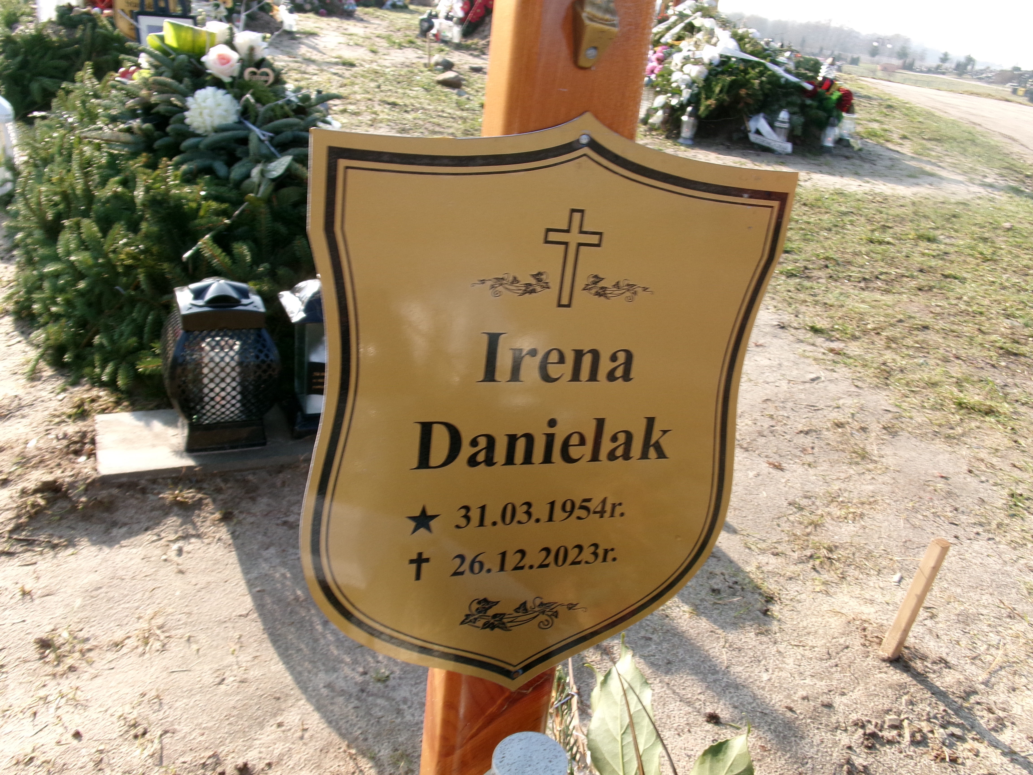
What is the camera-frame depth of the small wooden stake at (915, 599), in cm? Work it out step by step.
Edges: (942, 537), (885, 659)
Actual span parallel to the image plane: about 21.0 cm
Span in the image = sqrt((942 - 885)^2 + (659 - 537)^2) = 135 px
Focal length: about 840 px
Depth = focal length * actual span / span in the image = 840 * 21.0 / 135 = 130.7 cm
